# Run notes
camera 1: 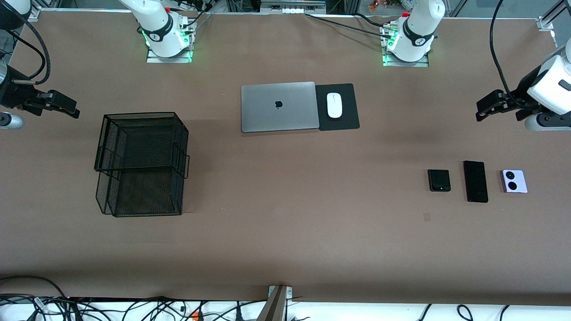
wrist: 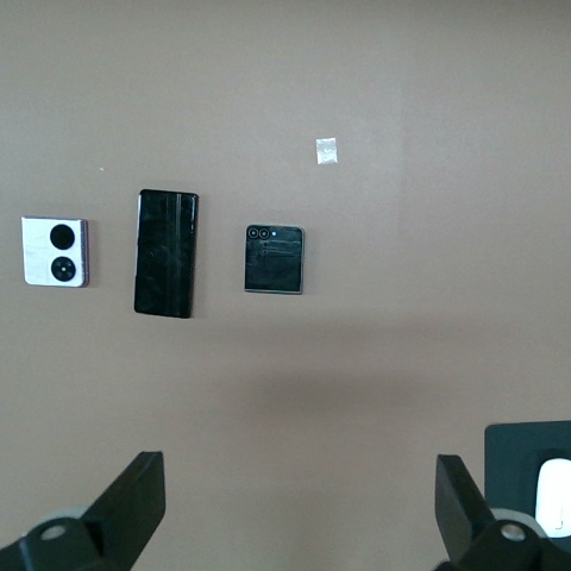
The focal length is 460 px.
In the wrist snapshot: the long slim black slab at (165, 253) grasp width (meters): 0.072
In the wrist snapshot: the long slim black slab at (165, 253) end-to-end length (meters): 0.155
